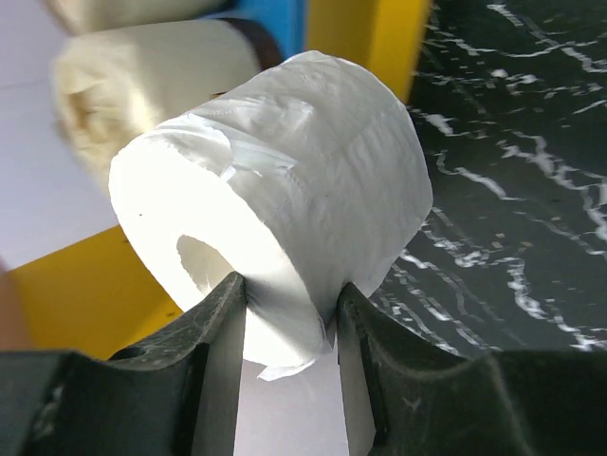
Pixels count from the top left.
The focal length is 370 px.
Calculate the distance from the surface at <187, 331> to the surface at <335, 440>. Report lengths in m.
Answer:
0.524 m.
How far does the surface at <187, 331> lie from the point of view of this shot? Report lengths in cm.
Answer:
8.5 cm.
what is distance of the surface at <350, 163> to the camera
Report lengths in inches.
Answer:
5.0 in.
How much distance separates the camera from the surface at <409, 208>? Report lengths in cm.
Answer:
15.8 cm.
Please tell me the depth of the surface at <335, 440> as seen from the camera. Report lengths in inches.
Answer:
20.6 in.
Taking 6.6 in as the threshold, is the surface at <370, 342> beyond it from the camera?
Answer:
No.
